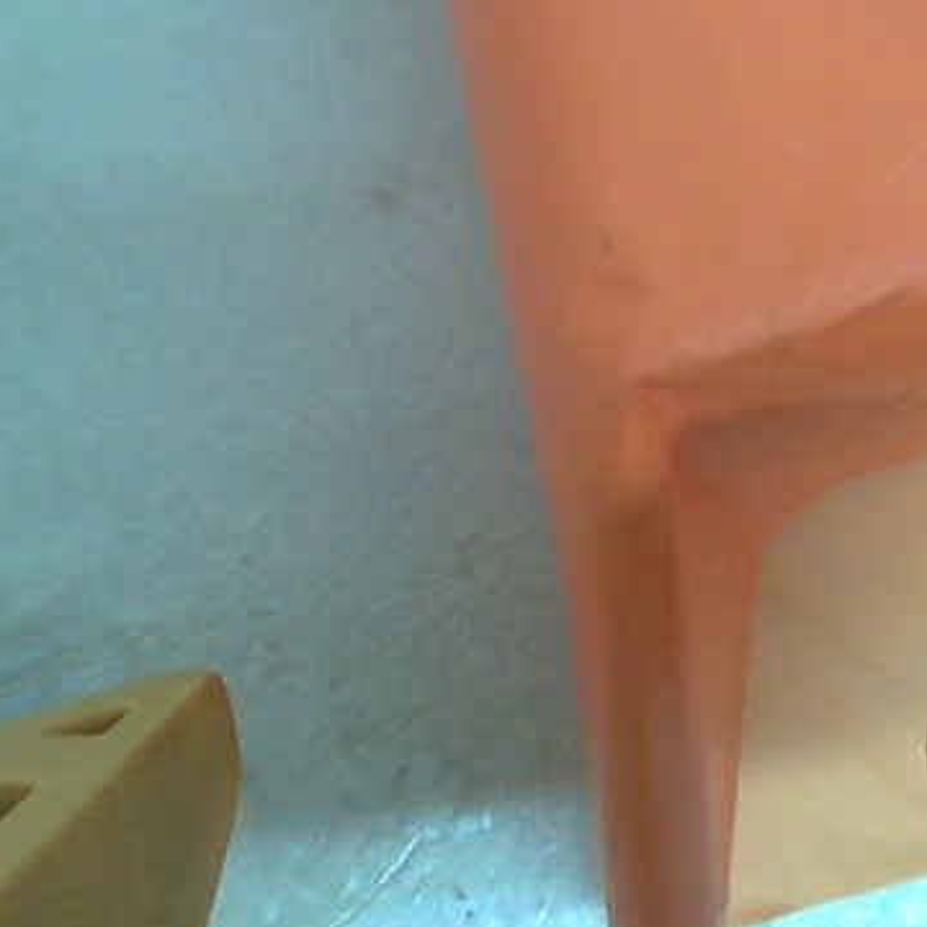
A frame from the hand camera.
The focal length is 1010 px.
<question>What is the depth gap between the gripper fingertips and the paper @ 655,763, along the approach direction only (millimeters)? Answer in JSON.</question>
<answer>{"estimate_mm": 19}</answer>
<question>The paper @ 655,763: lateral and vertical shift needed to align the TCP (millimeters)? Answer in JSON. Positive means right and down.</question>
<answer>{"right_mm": 10, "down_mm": 29}</answer>
